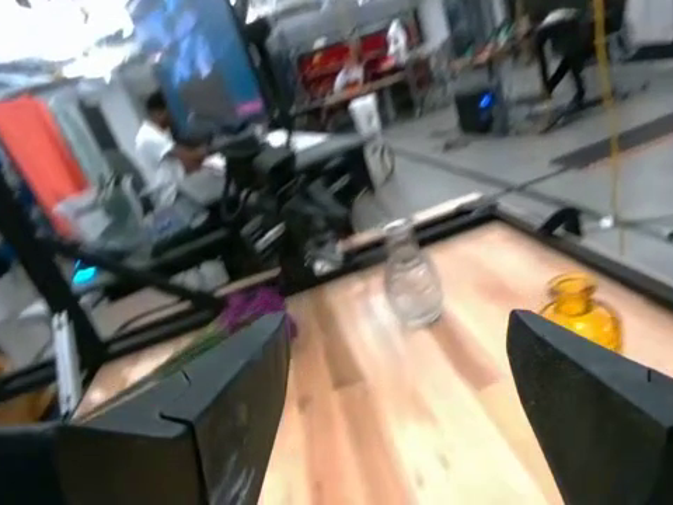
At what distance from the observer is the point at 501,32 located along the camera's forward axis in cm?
493.1

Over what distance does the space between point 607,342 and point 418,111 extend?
547.1cm

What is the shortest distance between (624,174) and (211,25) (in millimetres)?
3048

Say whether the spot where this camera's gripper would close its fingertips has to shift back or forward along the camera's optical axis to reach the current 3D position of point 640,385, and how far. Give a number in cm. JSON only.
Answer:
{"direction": "back", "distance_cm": 4.2}

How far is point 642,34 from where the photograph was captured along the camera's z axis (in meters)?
4.914

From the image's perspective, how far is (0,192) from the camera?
677 mm

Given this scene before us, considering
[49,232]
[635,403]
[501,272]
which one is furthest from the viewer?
[49,232]

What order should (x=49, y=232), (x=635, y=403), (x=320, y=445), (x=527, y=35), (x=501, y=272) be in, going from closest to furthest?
(x=635, y=403), (x=320, y=445), (x=501, y=272), (x=49, y=232), (x=527, y=35)

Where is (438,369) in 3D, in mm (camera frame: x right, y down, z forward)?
(112, 128, 493)

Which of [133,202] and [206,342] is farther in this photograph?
[133,202]

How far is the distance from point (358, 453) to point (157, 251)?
96.3cm

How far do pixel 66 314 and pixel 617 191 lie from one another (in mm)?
3145

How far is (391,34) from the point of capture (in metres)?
5.163

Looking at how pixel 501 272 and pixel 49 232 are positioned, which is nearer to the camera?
pixel 501 272

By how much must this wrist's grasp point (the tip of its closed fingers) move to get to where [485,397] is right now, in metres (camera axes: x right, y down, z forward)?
(0.128, 0.121, 0.323)

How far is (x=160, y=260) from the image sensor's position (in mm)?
1196

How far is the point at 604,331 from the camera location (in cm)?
33.3

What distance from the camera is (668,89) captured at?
14.955 ft

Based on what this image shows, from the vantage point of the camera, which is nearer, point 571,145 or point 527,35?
point 571,145

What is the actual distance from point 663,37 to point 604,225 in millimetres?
3747

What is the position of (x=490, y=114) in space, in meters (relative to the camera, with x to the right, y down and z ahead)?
(1.783, -1.598, 5.196)

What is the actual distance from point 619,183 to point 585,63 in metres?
2.327

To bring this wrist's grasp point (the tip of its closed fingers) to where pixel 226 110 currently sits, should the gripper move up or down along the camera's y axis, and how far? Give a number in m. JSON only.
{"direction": "up", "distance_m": 0.383}

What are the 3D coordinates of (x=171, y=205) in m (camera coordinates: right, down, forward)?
(-0.505, -0.145, 1.431)

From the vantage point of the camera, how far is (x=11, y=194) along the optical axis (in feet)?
2.243

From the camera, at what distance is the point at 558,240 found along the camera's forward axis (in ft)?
2.117

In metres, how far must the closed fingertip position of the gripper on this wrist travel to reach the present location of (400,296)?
0.470
